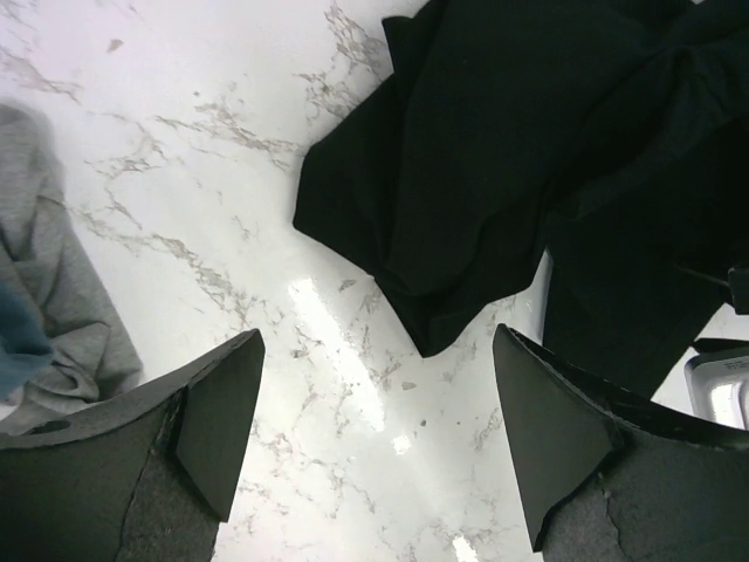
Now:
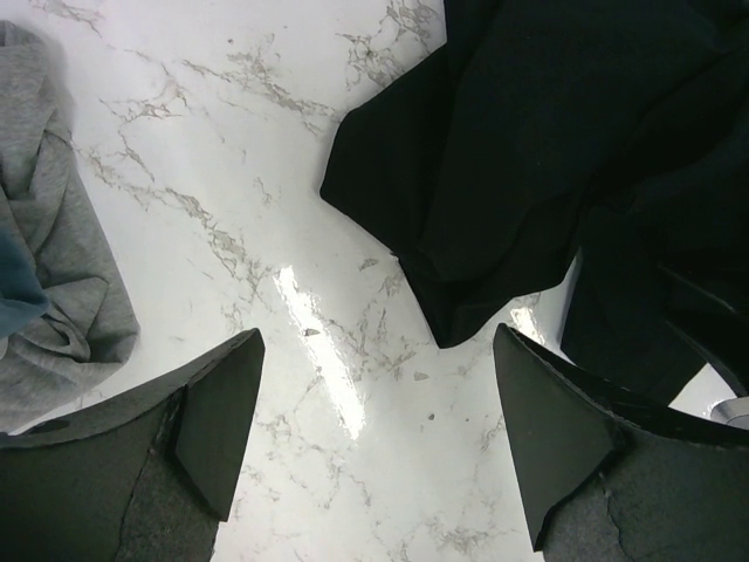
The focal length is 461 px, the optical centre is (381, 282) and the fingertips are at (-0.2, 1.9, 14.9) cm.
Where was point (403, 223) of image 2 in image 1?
[371, 245]
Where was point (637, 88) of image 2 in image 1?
[572, 96]
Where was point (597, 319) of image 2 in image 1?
[574, 315]
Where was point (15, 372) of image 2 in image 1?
[33, 417]
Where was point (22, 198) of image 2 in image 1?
[25, 258]
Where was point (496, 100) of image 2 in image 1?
[442, 122]
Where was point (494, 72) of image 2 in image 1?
[437, 96]
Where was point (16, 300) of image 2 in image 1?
[24, 353]
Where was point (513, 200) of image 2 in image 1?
[469, 214]
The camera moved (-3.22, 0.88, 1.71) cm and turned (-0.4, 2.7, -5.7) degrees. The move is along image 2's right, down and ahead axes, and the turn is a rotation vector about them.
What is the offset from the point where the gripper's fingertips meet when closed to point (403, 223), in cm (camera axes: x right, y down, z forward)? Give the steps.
Same point in image 1: (371, 245)
Lens distortion: small
With the camera's turn undone = (371, 245) rotated by (0.4, -2.7, 5.7) degrees = (353, 240)
Shift in x = 353 − 403 = -50 px
Pixels from centre = 353 − 381 = -28 px
Depth = (focal length × move right − pixels from centre × move ahead) / shift = (461 × (-3.22) − (-28) × 1.71) / (-50) = (-1484.42 − (-47.88)) / (-50) = -1436.54 / (-50) = 28.7 cm
Right of the camera = (x − centre x) × depth / focal length = (403 − 381) × 28.7 / 461 = 1.4 cm
Down from the camera = (y − centre y) × depth / focal length = (223 − 282) × 28.7 / 461 = -3.7 cm
From the fingertips = (right, down, depth) − fingertips = (1.4, -3.7, 28.7) − (-0.2, 1.9, 14.9) = (1.6, -5.6, 13.8) cm
Would the fingertips close on that exact spot? no
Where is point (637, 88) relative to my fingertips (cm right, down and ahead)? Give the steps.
Same point in image 1: (572, 96)
Lens distortion: small
With the camera's turn undone = (572, 96) rotated by (0.4, -2.7, 5.7) degrees = (565, 114)
Shift in x = 565 − 637 = -72 px
Pixels from centre = 565 − 381 = 184 px
Depth = (focal length × move right − pixels from centre × move ahead) / shift = (461 × (-3.22) − 184 × 1.71) / (-72) = (-1484.42 − 314.64) / (-72) = -1799.06 / (-72) = 25.0 cm
Right of the camera ≈ 14.1 cm
Down from the camera ≈ -10.7 cm
From the fingertips = (right, down, depth) − fingertips = (14.1, -10.7, 25.0) − (-0.2, 1.9, 14.9) = (14.3, -12.6, 10.1) cm
Would the fingertips close on that exact spot? no
